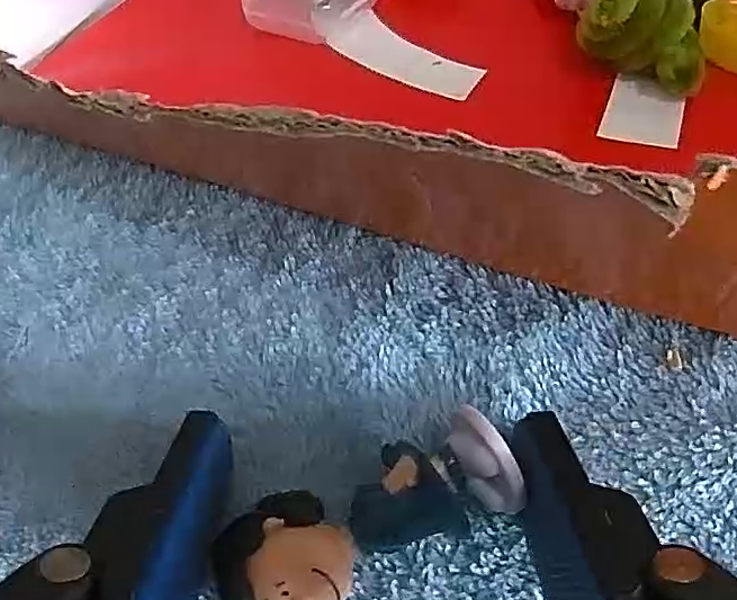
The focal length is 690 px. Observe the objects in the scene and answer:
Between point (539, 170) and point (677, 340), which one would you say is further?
point (677, 340)

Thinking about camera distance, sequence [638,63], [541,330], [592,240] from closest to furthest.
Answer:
[592,240] < [541,330] < [638,63]

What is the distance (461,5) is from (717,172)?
14.6 cm

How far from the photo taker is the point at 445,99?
0.174 metres

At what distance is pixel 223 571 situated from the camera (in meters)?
0.104

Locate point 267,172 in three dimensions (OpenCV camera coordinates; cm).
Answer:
(-2.2, -2.7, 14.7)

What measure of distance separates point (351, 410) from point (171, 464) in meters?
0.042

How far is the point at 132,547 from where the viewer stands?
0.081 metres

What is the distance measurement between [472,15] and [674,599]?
179 mm

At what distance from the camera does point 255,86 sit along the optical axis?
0.183 meters

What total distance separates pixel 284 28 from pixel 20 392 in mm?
126

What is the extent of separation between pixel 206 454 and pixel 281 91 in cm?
11.0

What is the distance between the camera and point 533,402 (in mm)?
129

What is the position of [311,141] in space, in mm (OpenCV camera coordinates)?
(-9, -26, 112)

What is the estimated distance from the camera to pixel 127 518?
0.283 feet

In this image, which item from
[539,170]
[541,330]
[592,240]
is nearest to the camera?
[539,170]

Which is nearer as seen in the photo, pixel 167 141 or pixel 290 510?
pixel 290 510

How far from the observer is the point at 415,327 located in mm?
142

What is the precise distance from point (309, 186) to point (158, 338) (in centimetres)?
4.7

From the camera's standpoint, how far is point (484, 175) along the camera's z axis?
0.328 ft

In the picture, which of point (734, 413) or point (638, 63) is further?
point (638, 63)

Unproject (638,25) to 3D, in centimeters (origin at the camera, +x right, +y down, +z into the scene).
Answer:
(7.0, -7.0, 16.0)

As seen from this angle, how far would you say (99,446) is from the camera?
5.22 inches
